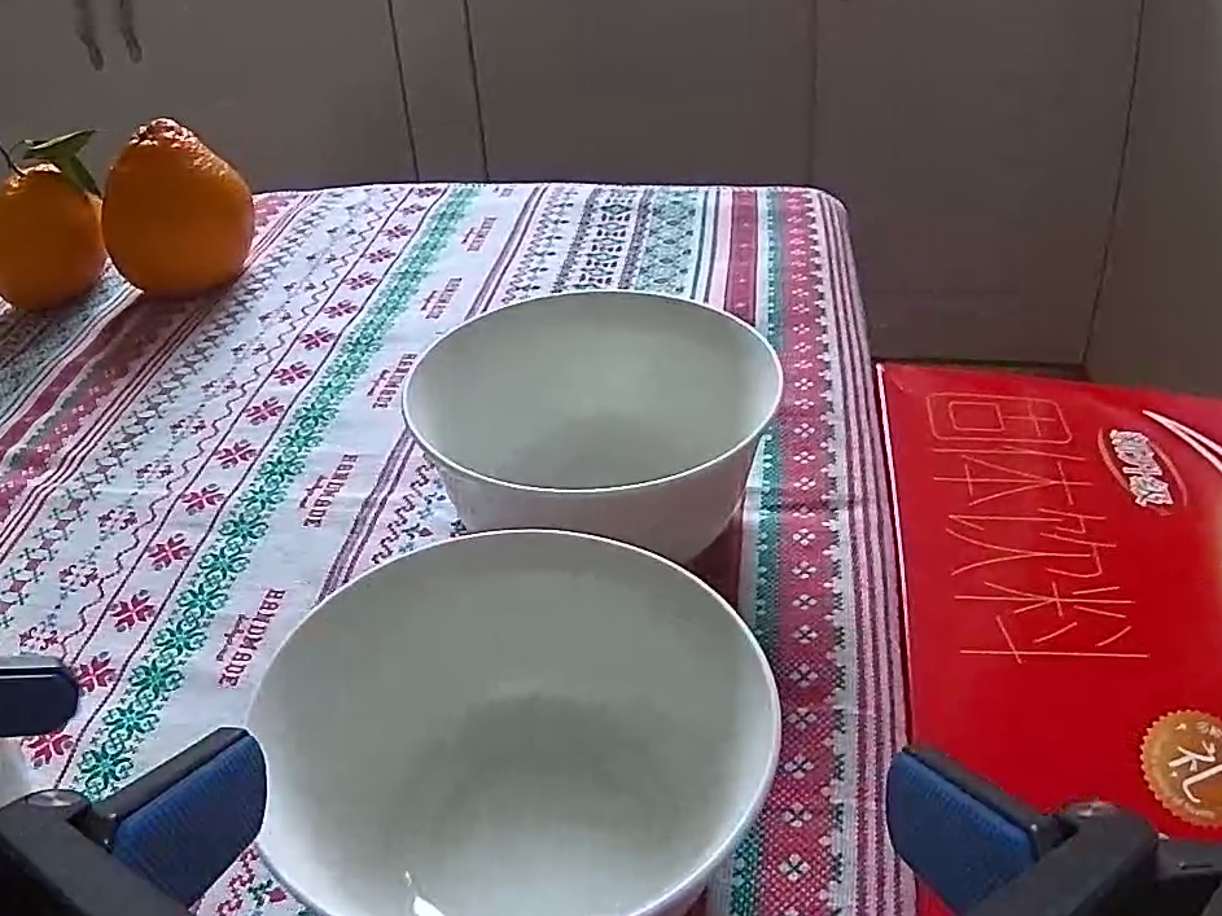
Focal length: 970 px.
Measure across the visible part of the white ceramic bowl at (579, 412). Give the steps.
Physical size ≈ 10.5 cm
Opposite edges: (406, 389), (757, 441)
Size in pixels = sqrt((757 - 406)^2 + (441 - 389)^2) = 355 px
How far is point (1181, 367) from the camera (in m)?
0.848
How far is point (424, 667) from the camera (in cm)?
22.9
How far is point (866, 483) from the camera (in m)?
0.316
